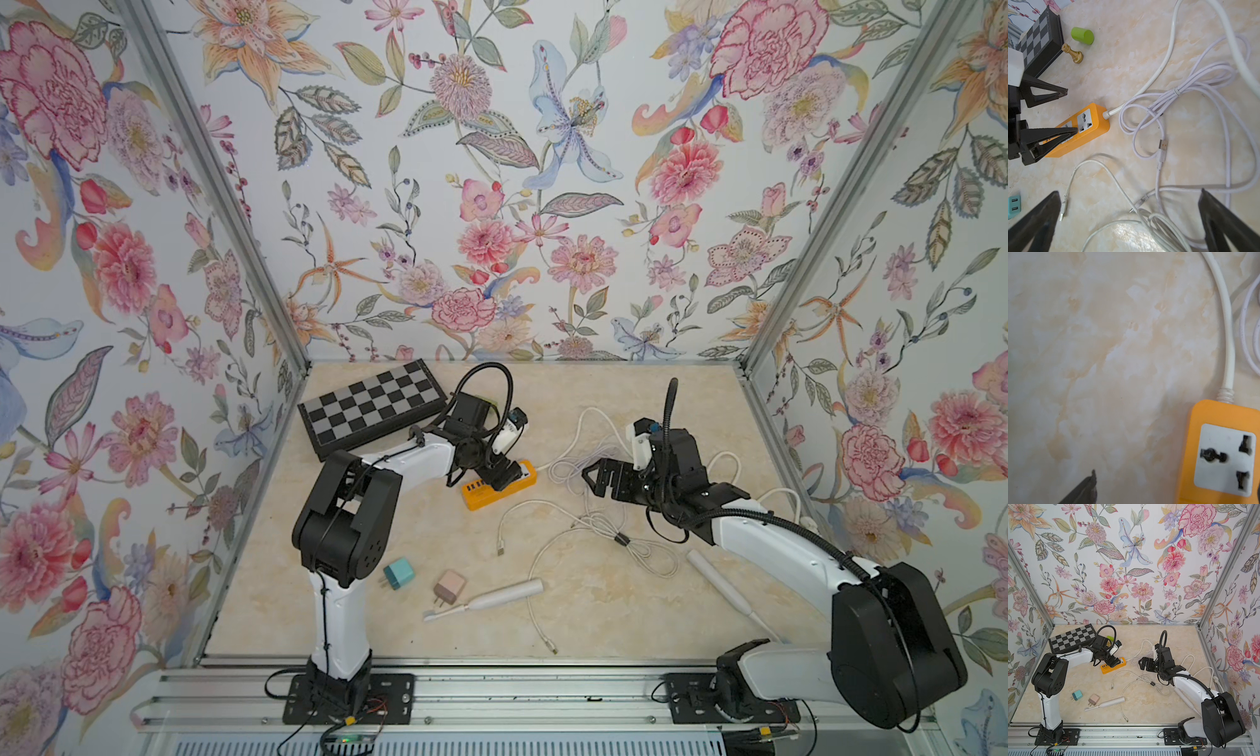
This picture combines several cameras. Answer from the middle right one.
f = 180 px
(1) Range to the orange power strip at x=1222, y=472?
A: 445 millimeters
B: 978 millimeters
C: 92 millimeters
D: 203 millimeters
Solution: C
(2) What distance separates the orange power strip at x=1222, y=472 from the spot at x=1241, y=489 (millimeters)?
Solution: 12 millimeters.
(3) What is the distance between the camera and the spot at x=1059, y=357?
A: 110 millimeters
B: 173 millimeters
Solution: B
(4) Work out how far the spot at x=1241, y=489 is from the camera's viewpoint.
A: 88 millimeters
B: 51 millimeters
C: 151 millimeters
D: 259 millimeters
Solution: A
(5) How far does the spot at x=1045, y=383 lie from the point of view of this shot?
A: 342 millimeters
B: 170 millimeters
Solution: B
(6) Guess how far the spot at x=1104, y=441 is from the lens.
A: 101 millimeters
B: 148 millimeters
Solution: B
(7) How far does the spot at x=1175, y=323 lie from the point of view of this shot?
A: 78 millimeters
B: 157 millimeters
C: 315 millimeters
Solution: B
